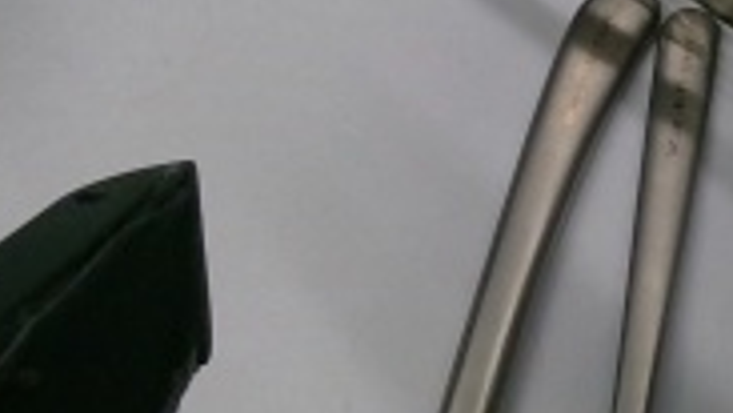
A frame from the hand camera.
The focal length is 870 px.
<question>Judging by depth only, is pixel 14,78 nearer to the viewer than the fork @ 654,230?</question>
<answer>No</answer>
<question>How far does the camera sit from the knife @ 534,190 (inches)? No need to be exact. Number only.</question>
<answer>7</answer>
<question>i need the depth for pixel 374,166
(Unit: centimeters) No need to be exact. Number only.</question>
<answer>20</answer>
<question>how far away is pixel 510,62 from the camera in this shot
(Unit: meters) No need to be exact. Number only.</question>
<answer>0.20</answer>
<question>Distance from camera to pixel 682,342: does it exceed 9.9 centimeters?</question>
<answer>Yes</answer>
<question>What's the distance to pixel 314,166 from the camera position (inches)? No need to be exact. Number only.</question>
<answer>8</answer>
